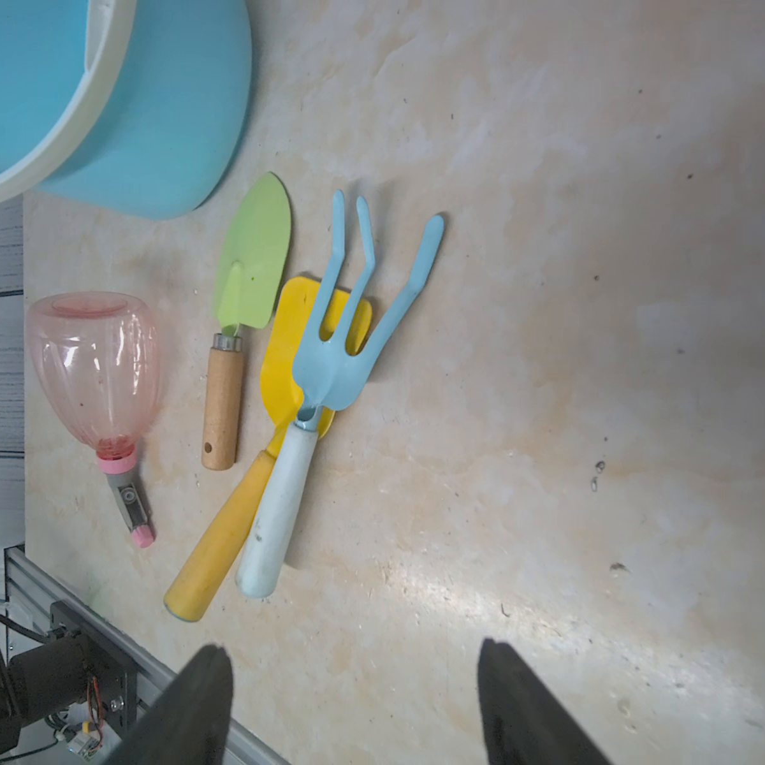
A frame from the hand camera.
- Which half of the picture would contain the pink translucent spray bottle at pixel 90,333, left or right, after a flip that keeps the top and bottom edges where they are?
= right
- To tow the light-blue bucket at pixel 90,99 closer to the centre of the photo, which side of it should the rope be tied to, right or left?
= right
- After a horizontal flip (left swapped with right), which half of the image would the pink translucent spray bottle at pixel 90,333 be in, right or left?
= right
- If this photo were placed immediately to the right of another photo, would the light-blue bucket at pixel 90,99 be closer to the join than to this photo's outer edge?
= yes
